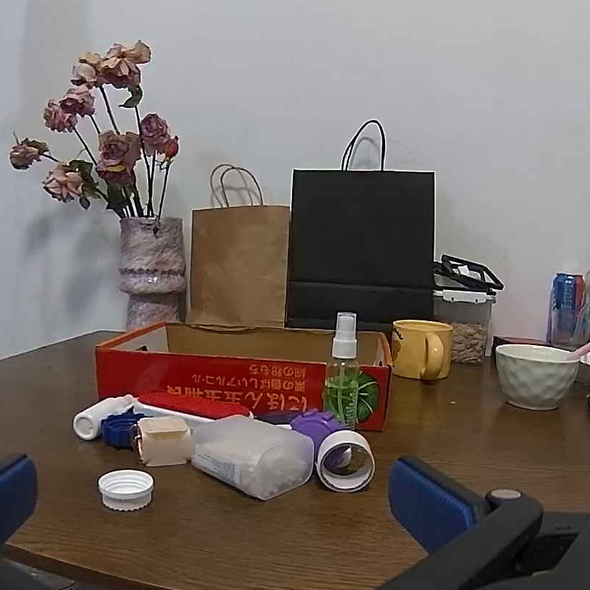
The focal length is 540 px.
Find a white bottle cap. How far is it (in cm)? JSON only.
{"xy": [127, 491], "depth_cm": 37.8}
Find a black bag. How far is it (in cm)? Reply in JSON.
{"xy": [361, 251], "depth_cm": 89.8}
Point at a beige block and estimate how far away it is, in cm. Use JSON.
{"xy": [163, 440], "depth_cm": 45.9}
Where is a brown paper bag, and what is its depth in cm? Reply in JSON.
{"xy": [240, 266], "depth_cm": 101.9}
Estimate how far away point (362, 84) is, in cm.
95.2
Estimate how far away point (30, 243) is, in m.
1.25
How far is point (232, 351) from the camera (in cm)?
80.9
